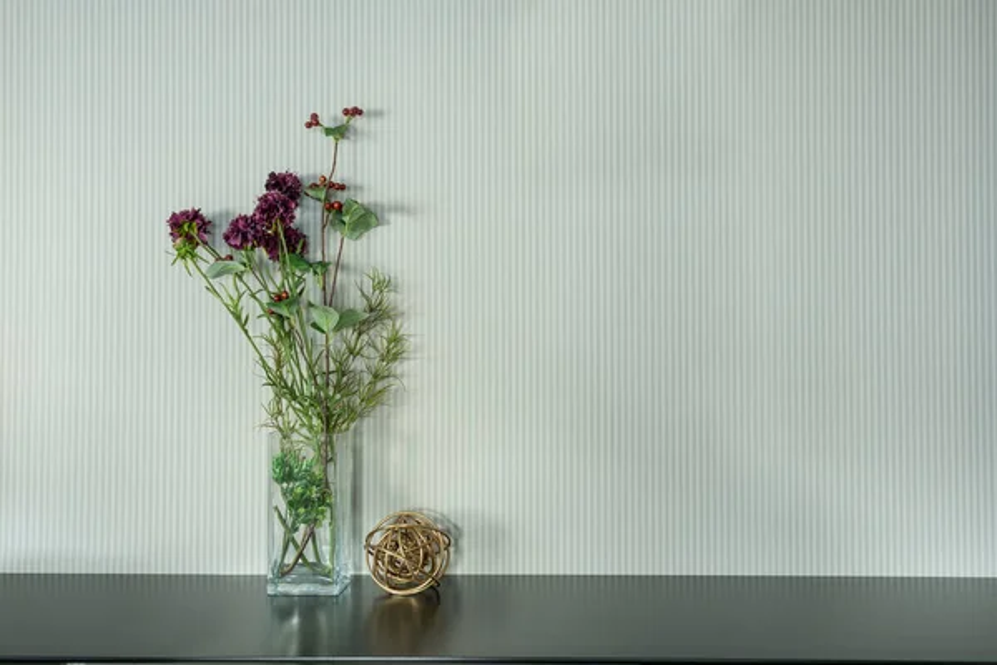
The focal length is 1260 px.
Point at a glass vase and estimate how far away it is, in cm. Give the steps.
Location: (309, 514)
Opposite edges: (308, 594), (314, 436)
Apparent size = sqrt((314 - 308)^2 + (594 - 436)^2) = 158 px
Physical size: about 20.0 cm
Distance = focal length * physical size / apparent size = 1260 * 20.0 / 158 = 159.5 cm
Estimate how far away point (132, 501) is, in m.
1.69
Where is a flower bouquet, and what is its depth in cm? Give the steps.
Location: (304, 353)
Opposite edges: (304, 123), (324, 592)
Apparent size = sqrt((324 - 304)^2 + (592 - 123)^2) = 469 px
Physical size: about 61.1 cm
Distance = focal length * physical size / apparent size = 1260 * 61.1 / 469 = 164.1 cm
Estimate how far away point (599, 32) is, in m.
1.69
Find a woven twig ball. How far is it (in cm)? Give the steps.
Location: (407, 552)
Opposite edges: (368, 554), (449, 551)
Apparent size = sqrt((449 - 368)^2 + (554 - 551)^2) = 81 px
Physical size: about 10.3 cm
Distance = focal length * physical size / apparent size = 1260 * 10.3 / 81 = 160.2 cm
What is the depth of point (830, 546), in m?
1.66
